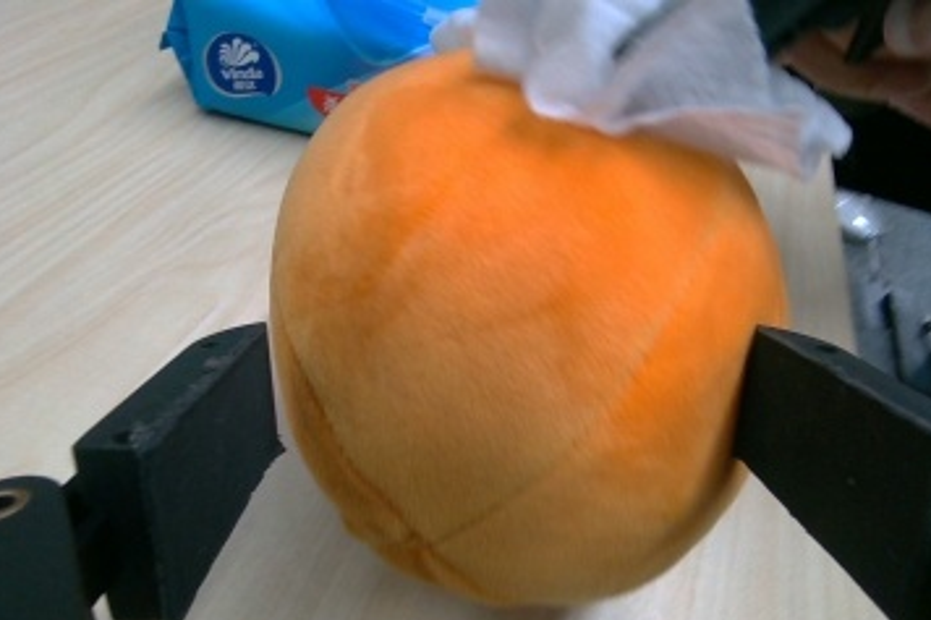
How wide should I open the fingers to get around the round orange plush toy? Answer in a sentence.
Side to side, the width of the round orange plush toy is about 7.6 centimeters.
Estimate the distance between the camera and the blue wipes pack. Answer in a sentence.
The blue wipes pack has a depth from the camera of 24.1 centimeters.
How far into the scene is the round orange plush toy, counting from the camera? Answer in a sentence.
From where the picture was taken, the round orange plush toy is about 8.3 centimeters away.
